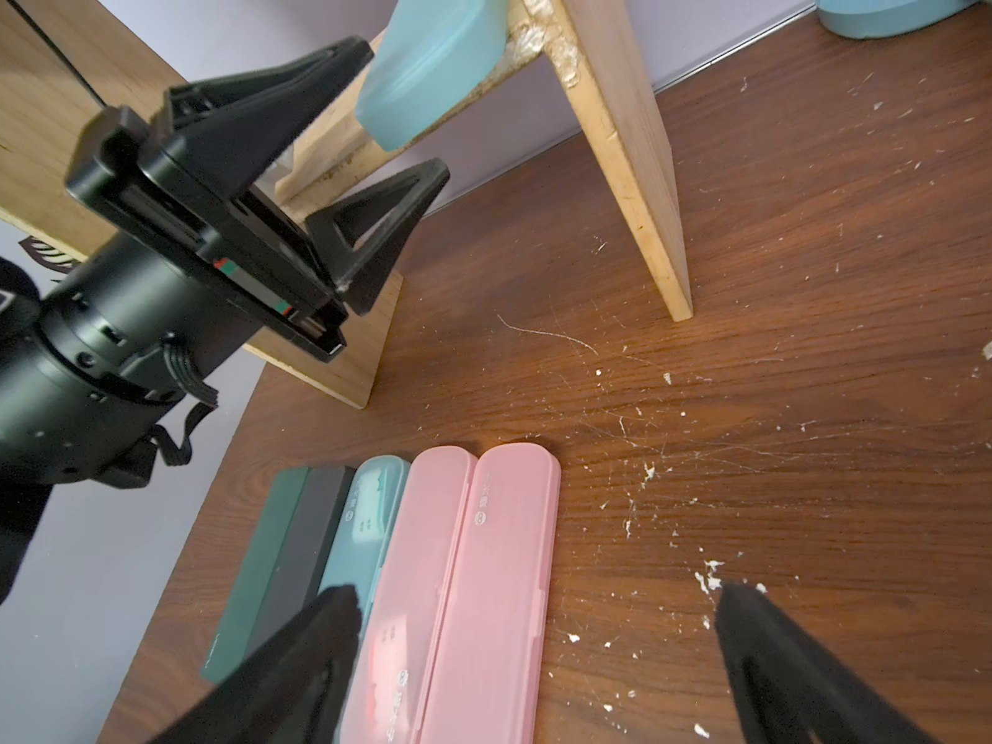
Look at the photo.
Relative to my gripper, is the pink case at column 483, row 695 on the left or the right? left
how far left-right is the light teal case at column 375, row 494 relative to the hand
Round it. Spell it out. left: six inches
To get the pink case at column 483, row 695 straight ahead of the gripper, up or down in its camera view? down
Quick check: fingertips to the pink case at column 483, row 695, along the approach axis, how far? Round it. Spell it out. three inches
